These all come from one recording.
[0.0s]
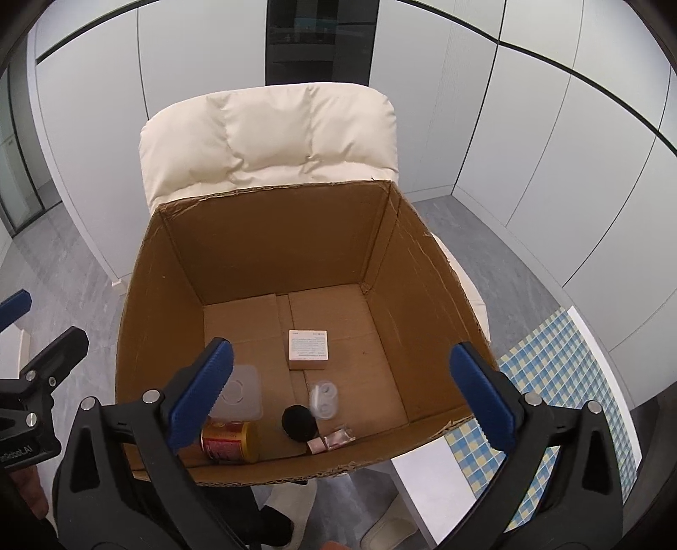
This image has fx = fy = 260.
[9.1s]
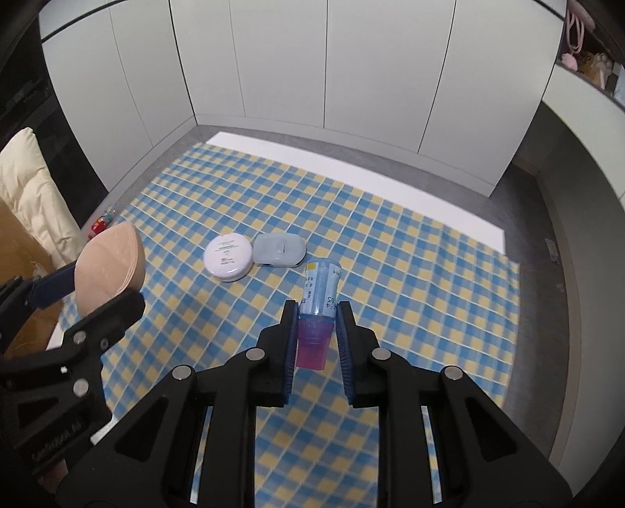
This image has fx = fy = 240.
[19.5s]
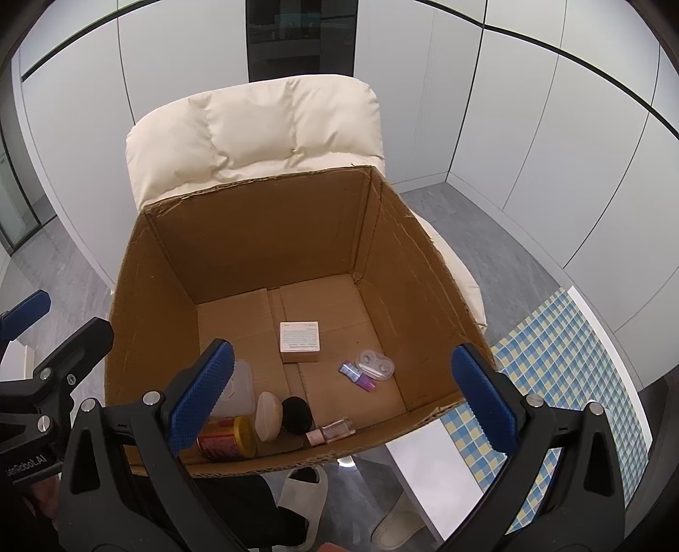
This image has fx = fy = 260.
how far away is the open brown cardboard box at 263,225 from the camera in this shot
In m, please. 0.324 m
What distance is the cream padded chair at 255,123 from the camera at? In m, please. 0.418 m
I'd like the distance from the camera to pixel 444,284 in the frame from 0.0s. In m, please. 0.247 m
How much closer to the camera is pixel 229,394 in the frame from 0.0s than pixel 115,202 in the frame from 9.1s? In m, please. 0.664 m
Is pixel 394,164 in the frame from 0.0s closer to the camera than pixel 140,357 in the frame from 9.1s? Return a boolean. false
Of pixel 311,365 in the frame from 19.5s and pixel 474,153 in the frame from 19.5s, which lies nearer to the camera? pixel 311,365 in the frame from 19.5s
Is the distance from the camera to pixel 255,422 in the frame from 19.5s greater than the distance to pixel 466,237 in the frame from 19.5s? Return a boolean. false
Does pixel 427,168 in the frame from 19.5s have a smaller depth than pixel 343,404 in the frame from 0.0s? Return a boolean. false
